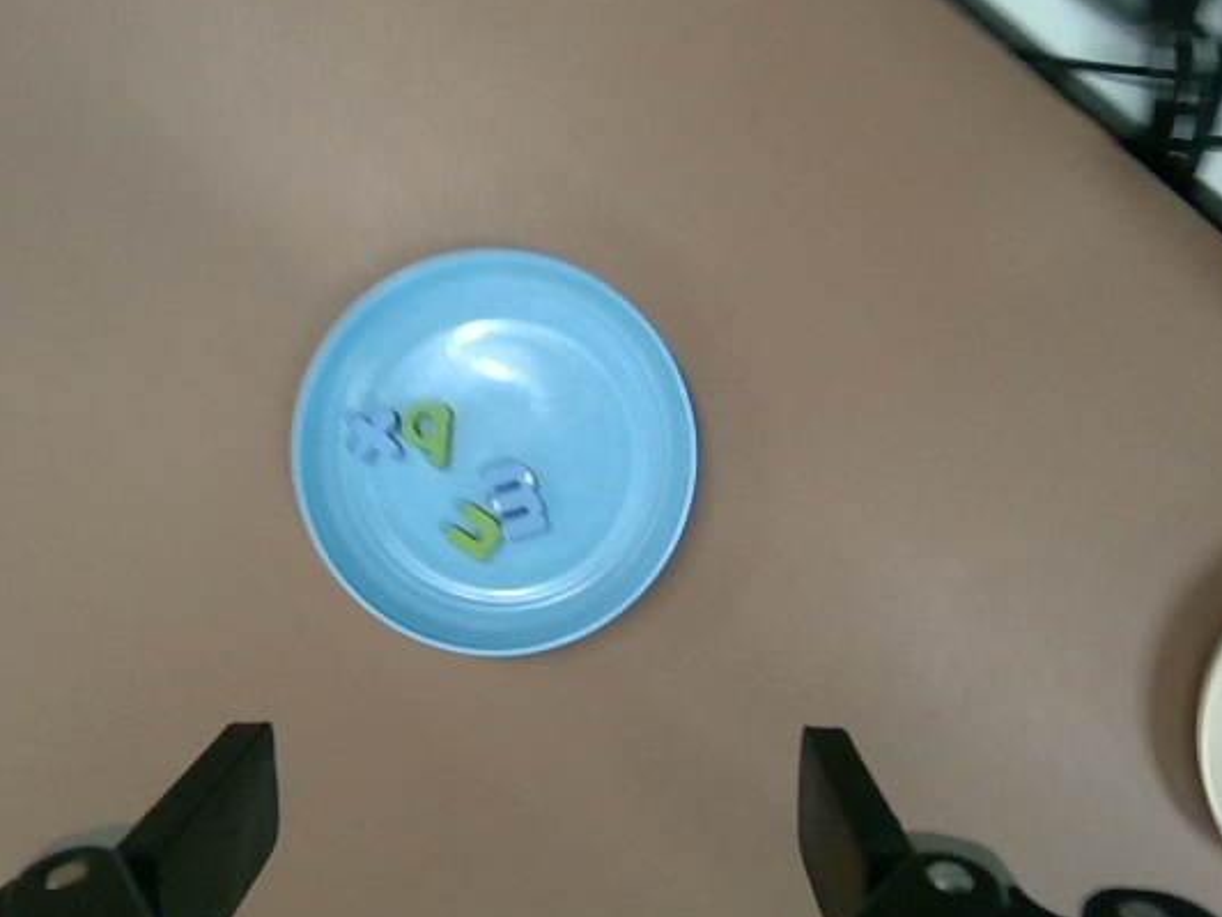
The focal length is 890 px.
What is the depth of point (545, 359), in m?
0.459
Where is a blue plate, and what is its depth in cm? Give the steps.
Position in the image: (497, 440)
Opposite edges: (292, 452), (694, 452)
Size in pixels = 694 − 292 = 402 px
Physical size ≈ 19.9 cm
Distance from the camera = focal length × physical size / size in pixels = 890 × 19.9 / 402 = 44.1 cm
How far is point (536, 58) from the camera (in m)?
0.457
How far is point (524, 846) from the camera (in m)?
0.472
